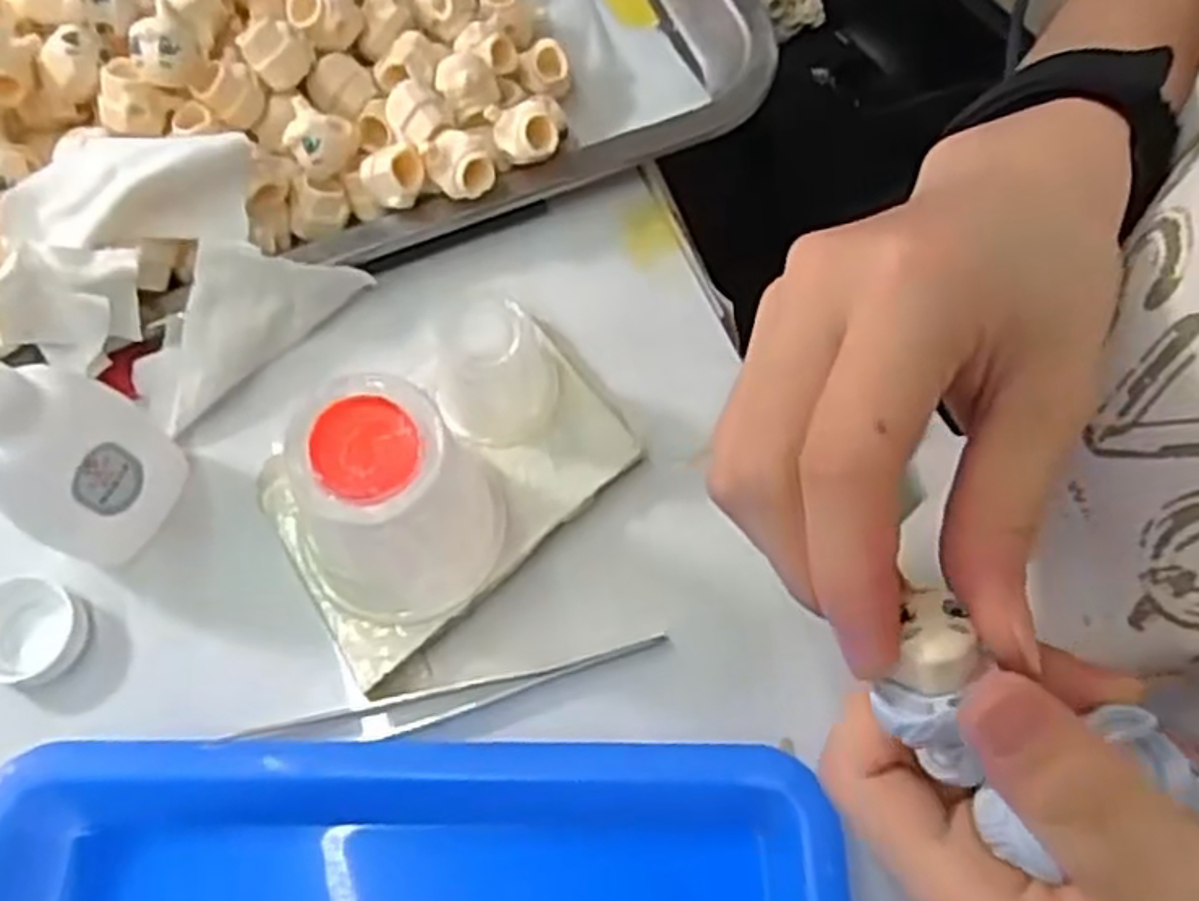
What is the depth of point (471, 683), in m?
0.28
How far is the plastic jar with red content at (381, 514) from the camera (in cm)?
26.7
